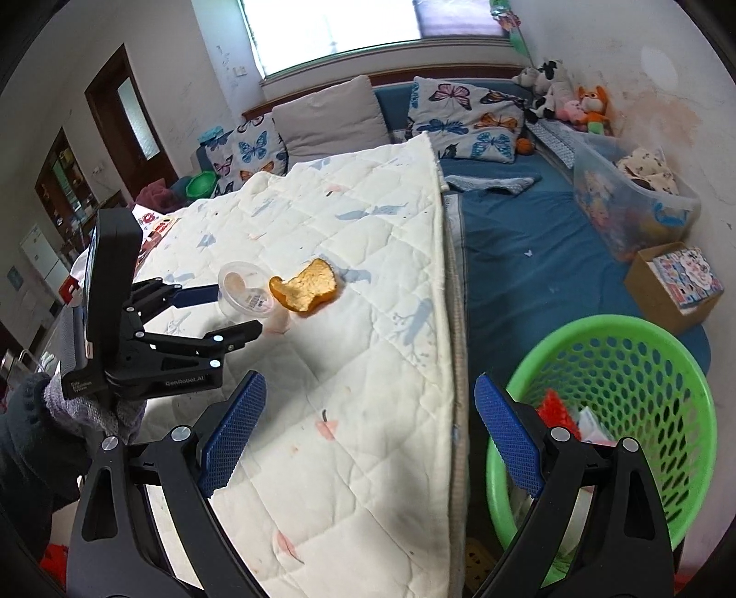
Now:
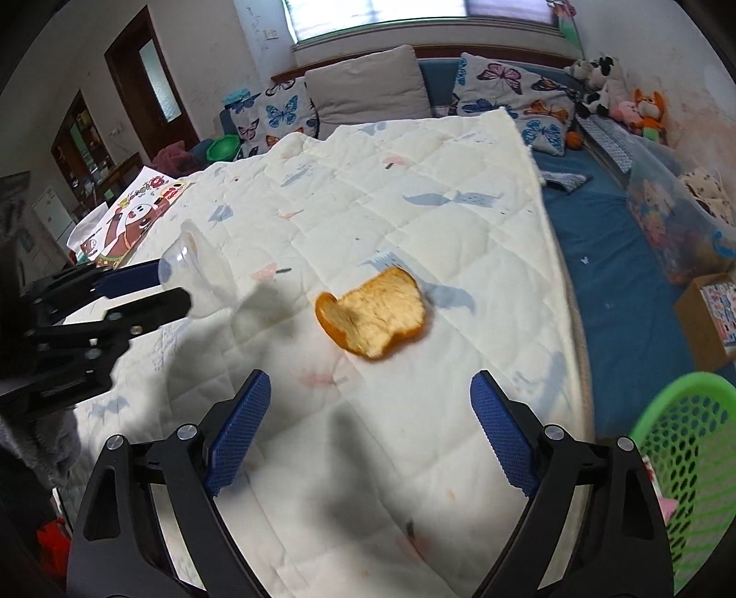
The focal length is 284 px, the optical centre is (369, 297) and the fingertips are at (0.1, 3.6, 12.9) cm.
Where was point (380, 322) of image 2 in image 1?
[310, 294]
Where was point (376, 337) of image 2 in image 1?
[305, 300]
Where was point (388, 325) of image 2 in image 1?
[313, 294]
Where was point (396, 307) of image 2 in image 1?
[320, 284]
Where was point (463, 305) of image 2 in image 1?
[364, 278]
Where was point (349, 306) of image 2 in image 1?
[292, 286]
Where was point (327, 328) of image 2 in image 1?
[274, 294]
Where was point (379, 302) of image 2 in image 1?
[310, 283]
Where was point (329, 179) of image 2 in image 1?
[286, 208]
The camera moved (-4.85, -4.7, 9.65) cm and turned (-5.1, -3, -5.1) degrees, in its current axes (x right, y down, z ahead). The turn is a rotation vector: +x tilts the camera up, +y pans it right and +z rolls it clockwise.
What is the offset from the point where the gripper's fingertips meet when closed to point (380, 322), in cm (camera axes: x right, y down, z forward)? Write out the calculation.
Same point in image 1: (310, 294)
Lens distortion: small
Without the rotation = (310, 294) rotated by (5.1, 3, 5.1) degrees = (327, 264)
Parallax in y = 264 - 322 = -58 px
Pixels from centre = 264 - 297 = -33 px
Depth = (focal length * move down - pixels from centre * move ahead) / parallax = (284 * (-4.7) - (-33) * 9.65) / (-58) = (-1334.8 - (-318.45)) / (-58) = -1016.35 / (-58) = 17.5 cm
Right of the camera = (x - centre x) * depth / focal length = (380 - 369) * 17.5 / 284 = 0.7 cm
Down from the camera = (y - centre y) * depth / focal length = (322 - 297) * 17.5 / 284 = 1.5 cm
From the fingertips = (right, down, depth) - fingertips = (0.7, 1.5, 17.5) - (0.1, 3.6, 12.9) = (0.6, -2.1, 4.6) cm
Between the fingers? no
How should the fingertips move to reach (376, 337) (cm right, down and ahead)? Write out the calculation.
Same point in image 1: (305, 300)
Lens distortion: small
Without the rotation = (305, 300) rotated by (5.1, 3, 5.1) degrees = (321, 270)
Parallax in y = 270 - 337 = -67 px
Pixels from centre = 270 - 297 = -27 px
Depth = (focal length * move down - pixels from centre * move ahead) / parallax = (284 * (-4.7) - (-27) * 9.65) / (-67) = (-1334.8 - (-260.55)) / (-67) = -1074.25 / (-67) = 16.0 cm
Right of the camera = (x - centre x) * depth / focal length = (376 - 369) * 16.0 / 284 = 0.4 cm
Down from the camera = (y - centre y) * depth / focal length = (337 - 297) * 16.0 / 284 = 2.3 cm
From the fingertips = (right, down, depth) - fingertips = (0.4, 2.3, 16.0) - (0.1, 3.6, 12.9) = (0.3, -1.3, 3.1) cm
Between the fingers? no
